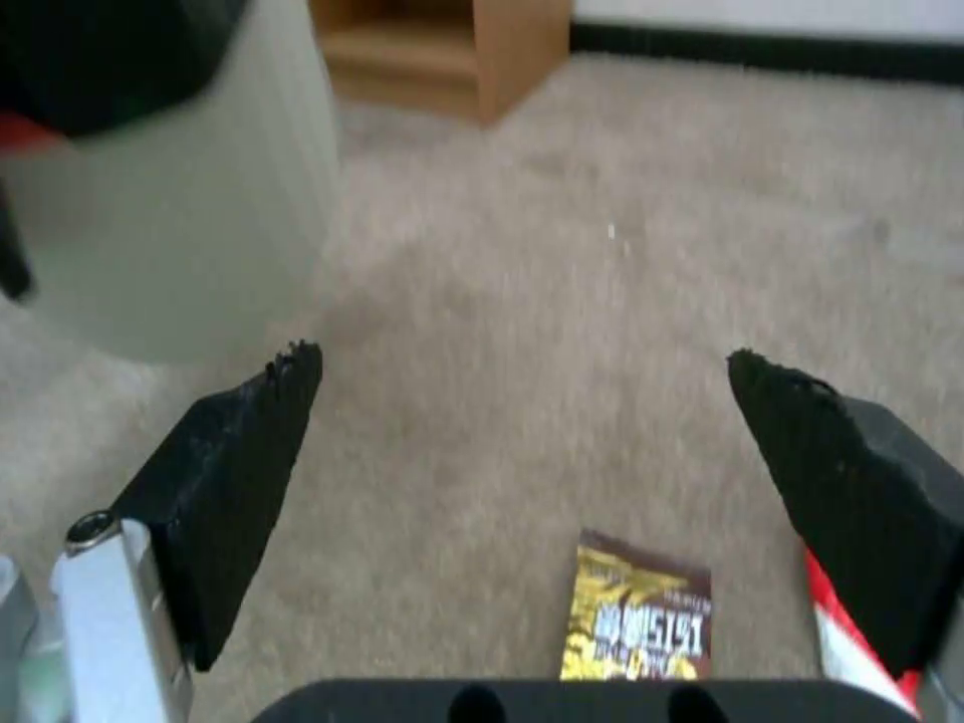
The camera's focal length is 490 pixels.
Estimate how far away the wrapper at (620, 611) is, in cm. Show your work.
True size ≈ 7.8 cm
Edges: (570, 604), (711, 625)
Apparent size = √((711 − 570)² + (625 − 604)²) = 143 px
Depth = focal length × true size / apparent size = 490 × 7.8 / 143 = 26.7 cm
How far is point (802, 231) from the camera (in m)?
0.508
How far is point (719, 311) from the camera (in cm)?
44.2
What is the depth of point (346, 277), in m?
0.529
